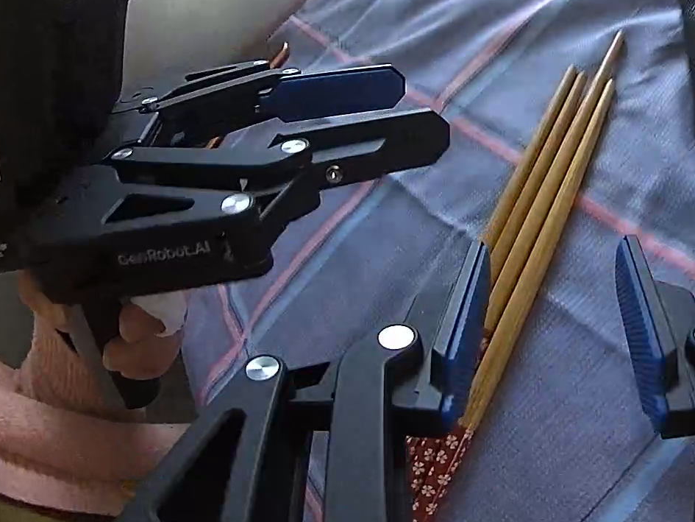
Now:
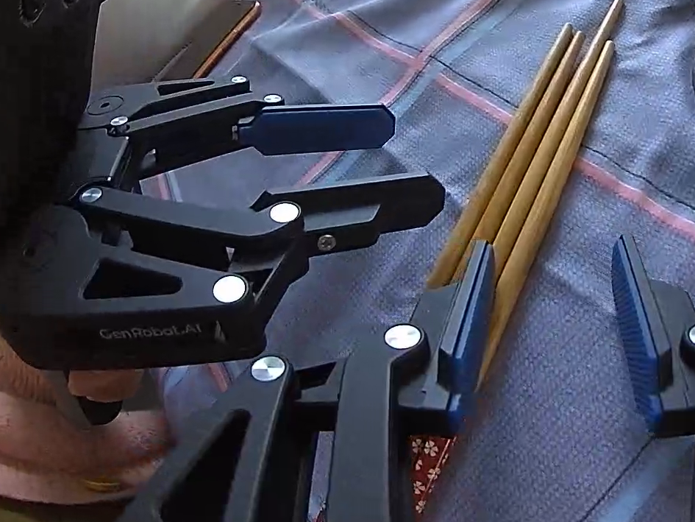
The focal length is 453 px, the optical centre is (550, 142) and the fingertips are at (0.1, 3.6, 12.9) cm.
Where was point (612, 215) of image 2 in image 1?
[610, 248]
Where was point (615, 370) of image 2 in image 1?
[610, 391]
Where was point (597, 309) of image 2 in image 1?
[594, 335]
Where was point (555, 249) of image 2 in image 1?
[557, 281]
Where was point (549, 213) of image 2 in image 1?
[552, 246]
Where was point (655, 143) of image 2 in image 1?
[651, 182]
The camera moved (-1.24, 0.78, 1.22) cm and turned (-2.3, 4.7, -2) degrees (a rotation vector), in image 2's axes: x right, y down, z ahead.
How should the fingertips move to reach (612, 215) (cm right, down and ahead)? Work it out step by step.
Match in image 1: (610, 248)
Lens distortion: small
With the camera's turn undone = (610, 248) rotated by (2.3, -4.7, 2) degrees = (569, 230)
Shift in x = 569 - 612 = -43 px
Pixels from centre = 569 - 550 = 19 px
Depth = (focal length * move right - pixels from centre * move ahead) / shift = (453 * (-1.24) - 19 * 1.22) / (-43) = (-561.72 - 23.18) / (-43) = -584.9 / (-43) = 13.6 cm
Right of the camera = (x - centre x) * depth / focal length = (612 - 550) * 13.6 / 453 = 1.9 cm
Down from the camera = (y - centre y) * depth / focal length = (215 - 142) * 13.6 / 453 = 2.2 cm
From the fingertips = (right, down, depth) - fingertips = (1.9, 2.2, 13.6) - (0.1, 3.6, 12.9) = (1.8, -1.4, 0.7) cm
Between the fingers? maybe
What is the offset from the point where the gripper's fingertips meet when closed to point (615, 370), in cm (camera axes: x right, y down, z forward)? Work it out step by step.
Match in image 1: (610, 391)
Lens distortion: significant, but it mostly cancels in the depth
With the camera's turn undone = (610, 391) rotated by (2.3, -4.7, 2) degrees = (564, 368)
Shift in x = 564 - 615 = -51 px
Pixels from centre = 564 - 550 = 14 px
Depth = (focal length * move right - pixels from centre * move ahead) / shift = (453 * (-1.24) - 14 * 1.22) / (-51) = (-561.72 - 17.08) / (-51) = -578.8 / (-51) = 11.3 cm
Right of the camera ≈ 1.8 cm
Down from the camera ≈ 6.3 cm
From the fingertips = (right, down, depth) - fingertips = (1.8, 6.3, 11.3) - (0.1, 3.6, 12.9) = (1.7, 2.7, -1.6) cm
Between the fingers? no
